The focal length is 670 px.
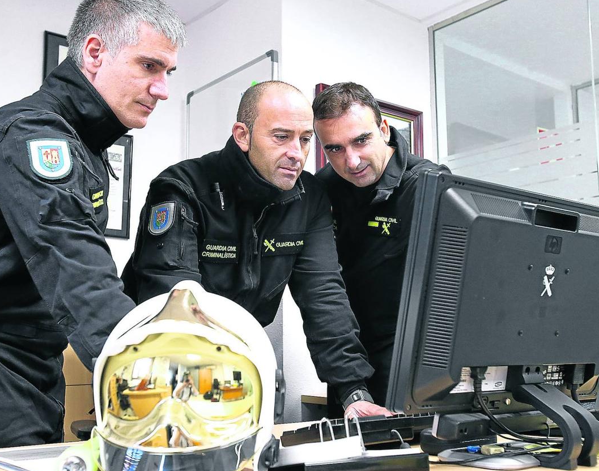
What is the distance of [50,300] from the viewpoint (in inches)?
42.3

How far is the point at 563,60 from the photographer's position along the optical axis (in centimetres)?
289

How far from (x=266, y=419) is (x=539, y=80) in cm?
263

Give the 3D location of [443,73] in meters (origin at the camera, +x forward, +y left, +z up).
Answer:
(3.27, -0.71, 0.80)

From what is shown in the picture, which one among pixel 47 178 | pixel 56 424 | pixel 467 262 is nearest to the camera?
pixel 467 262

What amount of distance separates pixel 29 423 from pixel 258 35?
1.96m

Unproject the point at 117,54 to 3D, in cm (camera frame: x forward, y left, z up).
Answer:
(140, 38, 38)

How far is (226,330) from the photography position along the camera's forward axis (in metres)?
0.78

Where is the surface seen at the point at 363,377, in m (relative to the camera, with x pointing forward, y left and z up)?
(1.64, -0.16, -0.35)

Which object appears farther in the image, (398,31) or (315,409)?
(398,31)

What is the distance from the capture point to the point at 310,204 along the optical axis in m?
1.92

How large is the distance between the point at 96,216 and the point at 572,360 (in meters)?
0.92

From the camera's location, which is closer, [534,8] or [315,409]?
[315,409]

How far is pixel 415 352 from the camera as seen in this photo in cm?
92

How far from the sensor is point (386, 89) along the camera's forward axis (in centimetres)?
306

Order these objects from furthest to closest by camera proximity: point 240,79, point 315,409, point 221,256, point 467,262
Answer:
point 240,79
point 315,409
point 221,256
point 467,262

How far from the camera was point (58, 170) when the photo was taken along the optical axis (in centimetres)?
113

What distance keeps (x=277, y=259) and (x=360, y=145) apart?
407 millimetres

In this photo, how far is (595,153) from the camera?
270 centimetres

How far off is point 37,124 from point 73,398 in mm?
1148

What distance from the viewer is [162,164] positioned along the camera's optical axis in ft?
10.1

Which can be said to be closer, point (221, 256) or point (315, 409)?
point (221, 256)

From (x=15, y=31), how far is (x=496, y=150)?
215cm
